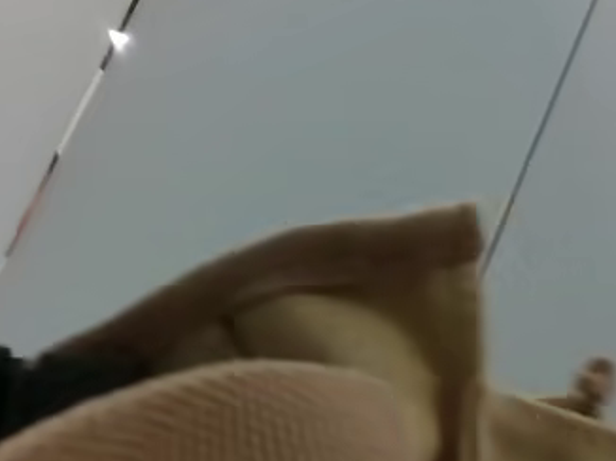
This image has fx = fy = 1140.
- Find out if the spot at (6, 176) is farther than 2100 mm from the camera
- no
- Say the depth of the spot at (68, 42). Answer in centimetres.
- 92.6 cm
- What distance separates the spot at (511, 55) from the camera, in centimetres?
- 70.4 cm
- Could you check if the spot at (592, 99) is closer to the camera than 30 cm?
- no
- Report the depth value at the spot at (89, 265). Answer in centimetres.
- 84.8 cm
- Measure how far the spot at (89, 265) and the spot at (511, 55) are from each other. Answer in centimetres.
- 34.2 cm
